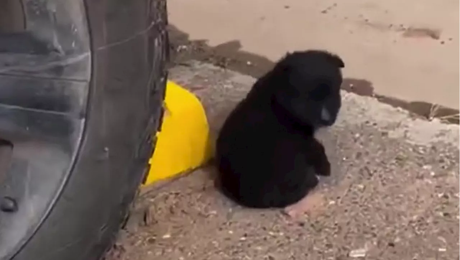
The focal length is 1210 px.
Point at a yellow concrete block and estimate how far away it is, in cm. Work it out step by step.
Location: (180, 136)
Edge pixels: (170, 176), (189, 91)
Apparent size = √((189 - 170)² + (176 - 91)²) = 87 px
Actual size ≈ 14.6 cm
Depth = focal length · actual size / apparent size = 1210 · 14.6 / 87 = 203.1 cm
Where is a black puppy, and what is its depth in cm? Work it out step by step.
Location: (280, 131)
Edge pixels: (242, 204), (323, 51)
Apparent size = √((323 - 242)² + (204 - 51)²) = 173 px
Actual size ≈ 27.7 cm
Depth = focal length · actual size / apparent size = 1210 · 27.7 / 173 = 193.7 cm
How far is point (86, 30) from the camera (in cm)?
162.4
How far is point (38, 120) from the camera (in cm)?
164.4
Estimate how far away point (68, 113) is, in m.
1.641
